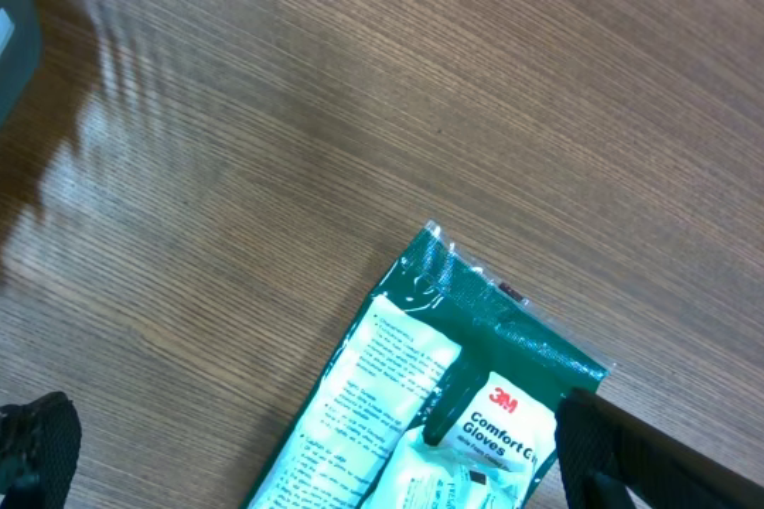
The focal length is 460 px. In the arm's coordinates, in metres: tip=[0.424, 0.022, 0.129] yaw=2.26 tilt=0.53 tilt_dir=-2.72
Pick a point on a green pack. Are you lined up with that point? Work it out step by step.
Green pack: pixel (450, 365)
Going straight down, the gripper lands at: (274, 337)
Gap right in the image ≈ 0.089 m
Gap up in the image ≈ -0.013 m
Image right, in the arm's axes = (cos(yaw), sin(yaw)) = (cos(2.26), sin(2.26)) = (-0.636, 0.772)
Image up, in the arm's axes = (-sin(yaw), cos(yaw)) = (-0.772, -0.636)
Move = gap right · image right + gap up · image up = 0.089 · (-0.636, 0.772) + (-0.013) · (-0.772, -0.636) = (-0.047, 0.077) m
New position = tip + move = (0.424, 0.022) + (-0.047, 0.077) = (0.377, 0.099) m
Distance to move = √((-0.047)² + 0.077²) = 0.090 m
Lined up (within 0.02 m)? 0.090 ≥ 0.02, so no
